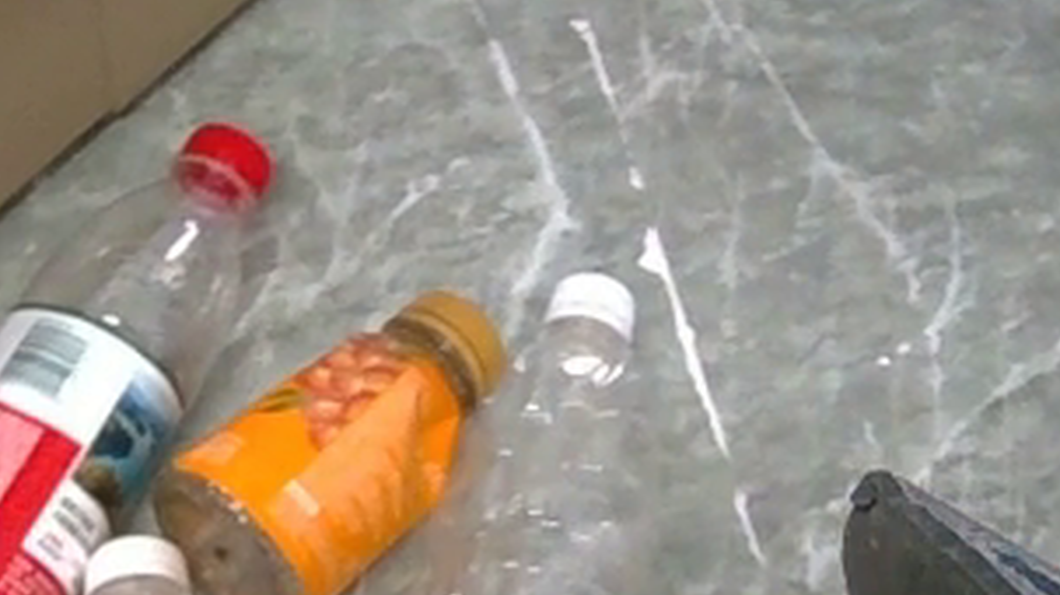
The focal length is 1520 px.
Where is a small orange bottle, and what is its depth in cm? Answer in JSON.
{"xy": [302, 488], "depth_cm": 43.3}
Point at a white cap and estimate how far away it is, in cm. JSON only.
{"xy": [589, 295], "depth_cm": 52.2}
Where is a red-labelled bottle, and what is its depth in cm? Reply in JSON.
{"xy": [54, 432], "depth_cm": 43.8}
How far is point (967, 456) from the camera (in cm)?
52.7
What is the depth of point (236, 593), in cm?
44.9
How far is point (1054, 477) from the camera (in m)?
0.524
